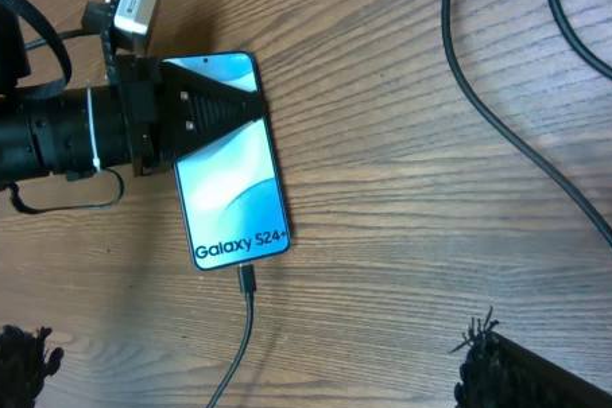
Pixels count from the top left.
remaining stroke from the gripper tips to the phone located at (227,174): 237 mm
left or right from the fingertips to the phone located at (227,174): left
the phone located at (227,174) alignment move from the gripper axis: left: 25 mm, down: 55 mm
